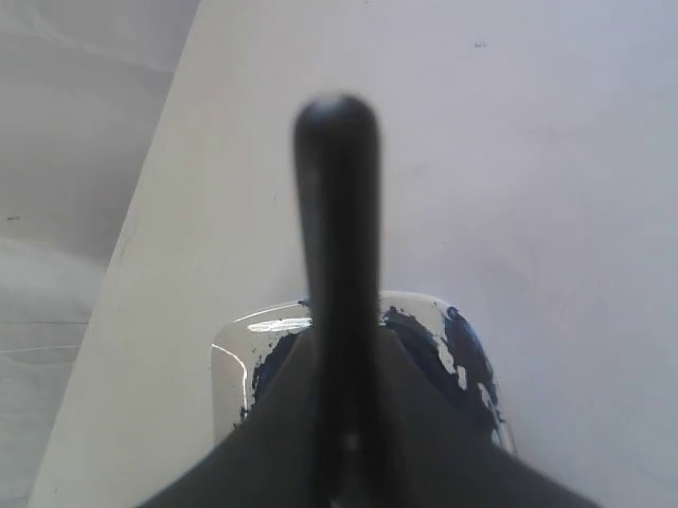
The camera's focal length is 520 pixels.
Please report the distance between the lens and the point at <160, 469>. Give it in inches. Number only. 18.7
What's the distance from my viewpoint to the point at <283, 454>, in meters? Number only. 0.074
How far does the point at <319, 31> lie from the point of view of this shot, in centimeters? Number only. 35.9
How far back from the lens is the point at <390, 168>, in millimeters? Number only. 291
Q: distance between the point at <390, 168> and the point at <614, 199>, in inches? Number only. 4.8
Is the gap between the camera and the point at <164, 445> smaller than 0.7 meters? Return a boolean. True
